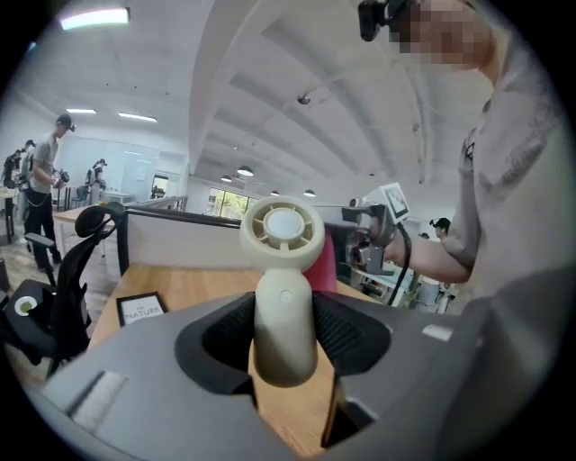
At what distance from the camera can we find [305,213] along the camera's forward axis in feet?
0.38

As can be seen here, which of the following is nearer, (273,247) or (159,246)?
(273,247)

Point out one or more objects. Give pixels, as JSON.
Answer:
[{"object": "cloth", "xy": [324, 266]}]

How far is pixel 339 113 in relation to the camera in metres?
2.50

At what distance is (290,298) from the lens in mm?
85

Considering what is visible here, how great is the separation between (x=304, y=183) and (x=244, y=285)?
6.50 meters

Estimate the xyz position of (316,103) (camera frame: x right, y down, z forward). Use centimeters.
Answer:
(70.5, -282.5, 237.8)

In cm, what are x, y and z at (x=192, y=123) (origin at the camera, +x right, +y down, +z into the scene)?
(-139.0, -157.7, 148.5)

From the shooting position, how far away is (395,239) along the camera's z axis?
20.7 centimetres

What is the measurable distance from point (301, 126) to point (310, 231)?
4.22 m

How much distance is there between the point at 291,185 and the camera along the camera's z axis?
660.7 centimetres

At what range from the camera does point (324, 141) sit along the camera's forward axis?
12.205 ft

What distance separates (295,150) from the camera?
4.63m

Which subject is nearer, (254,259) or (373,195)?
(254,259)

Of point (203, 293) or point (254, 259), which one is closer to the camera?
point (254, 259)

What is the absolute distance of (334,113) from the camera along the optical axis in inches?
100.45

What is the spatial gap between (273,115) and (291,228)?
424.4 cm

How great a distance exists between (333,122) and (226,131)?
11.363ft
